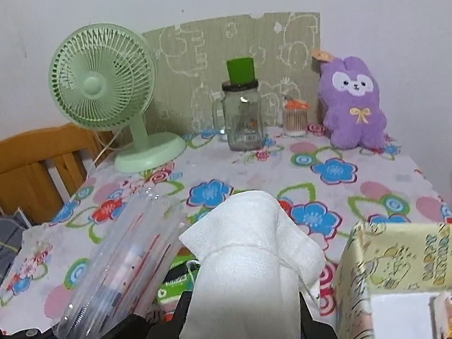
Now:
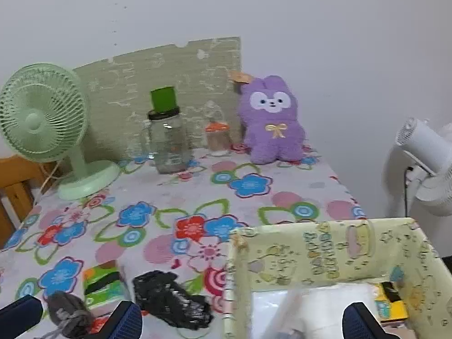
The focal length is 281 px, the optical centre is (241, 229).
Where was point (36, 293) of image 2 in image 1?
[90, 276]
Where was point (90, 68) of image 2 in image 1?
[154, 35]
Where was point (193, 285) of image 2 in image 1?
hidden
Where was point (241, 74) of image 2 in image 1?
[320, 52]
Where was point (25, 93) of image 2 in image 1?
[84, 55]
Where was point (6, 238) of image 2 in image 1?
[54, 210]
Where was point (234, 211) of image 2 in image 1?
[322, 198]
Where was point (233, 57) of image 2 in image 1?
[313, 33]
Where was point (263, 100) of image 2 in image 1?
[346, 81]
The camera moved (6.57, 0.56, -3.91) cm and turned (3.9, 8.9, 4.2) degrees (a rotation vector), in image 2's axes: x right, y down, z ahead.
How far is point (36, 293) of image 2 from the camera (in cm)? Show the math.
Same point in image 1: (90, 276)
Lens distortion: too large to triangulate
Depth by eye ≈ 33.7 cm
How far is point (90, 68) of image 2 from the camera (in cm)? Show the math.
Same point in image 1: (154, 35)
Lens distortion: too large to triangulate
Depth by eye ≈ 54.7 cm
